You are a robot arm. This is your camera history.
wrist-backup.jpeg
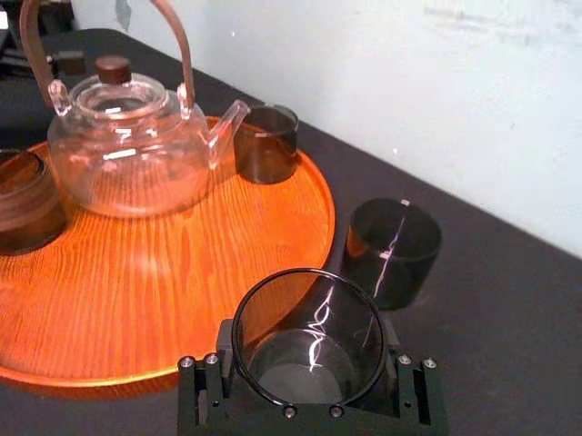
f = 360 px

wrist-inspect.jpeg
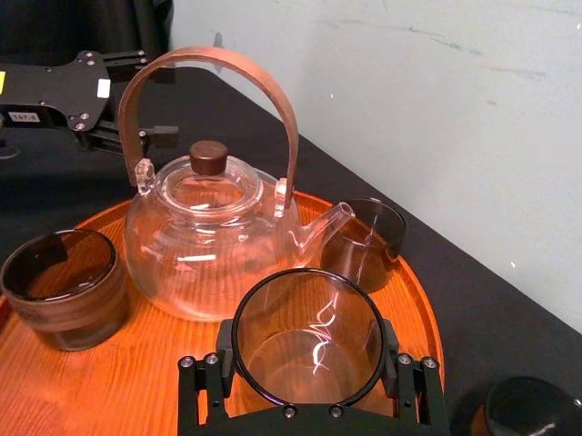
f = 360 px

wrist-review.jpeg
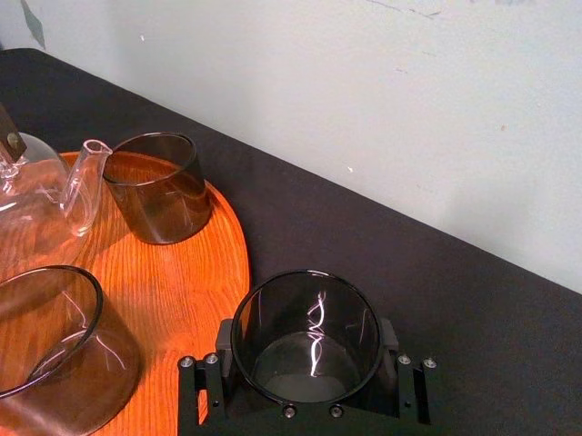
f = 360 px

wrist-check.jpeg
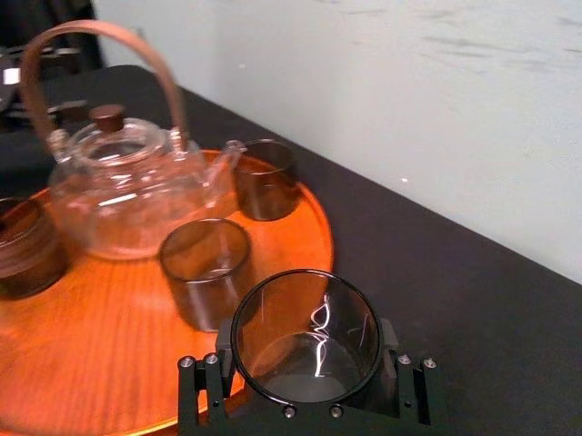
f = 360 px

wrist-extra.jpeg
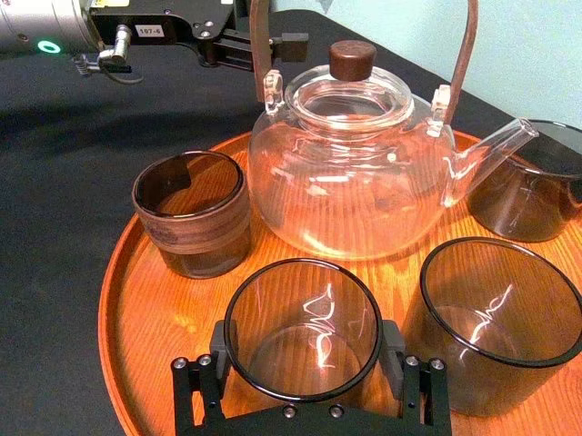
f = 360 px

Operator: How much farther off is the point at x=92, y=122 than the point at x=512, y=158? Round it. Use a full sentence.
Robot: The depth of the point at x=92, y=122 exceeds that of the point at x=512, y=158 by 20 centimeters.
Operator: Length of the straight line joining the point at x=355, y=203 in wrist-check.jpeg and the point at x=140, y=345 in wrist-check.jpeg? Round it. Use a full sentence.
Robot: Measured point to point, the point at x=355, y=203 in wrist-check.jpeg and the point at x=140, y=345 in wrist-check.jpeg are 26 centimeters apart.
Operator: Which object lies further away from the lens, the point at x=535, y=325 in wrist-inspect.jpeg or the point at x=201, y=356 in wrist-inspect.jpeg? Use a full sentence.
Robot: Comparing how far the point at x=535, y=325 in wrist-inspect.jpeg and the point at x=201, y=356 in wrist-inspect.jpeg are from the camera, the farther is the point at x=535, y=325 in wrist-inspect.jpeg.
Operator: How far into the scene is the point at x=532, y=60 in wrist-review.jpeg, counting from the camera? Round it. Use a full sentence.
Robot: The depth of the point at x=532, y=60 in wrist-review.jpeg is 20 centimeters.
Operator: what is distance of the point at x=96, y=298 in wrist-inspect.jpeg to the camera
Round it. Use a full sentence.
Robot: The camera's distance to the point at x=96, y=298 in wrist-inspect.jpeg comes out to 23 centimeters.
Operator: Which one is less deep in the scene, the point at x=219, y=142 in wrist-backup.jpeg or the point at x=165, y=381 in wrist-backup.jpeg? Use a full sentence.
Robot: Of the point at x=219, y=142 in wrist-backup.jpeg and the point at x=165, y=381 in wrist-backup.jpeg, nearest the camera position is the point at x=165, y=381 in wrist-backup.jpeg.
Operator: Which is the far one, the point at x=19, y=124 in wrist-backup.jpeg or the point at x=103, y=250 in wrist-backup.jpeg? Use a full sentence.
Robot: Comparing the point at x=103, y=250 in wrist-backup.jpeg and the point at x=19, y=124 in wrist-backup.jpeg, the more distant object is the point at x=19, y=124 in wrist-backup.jpeg.
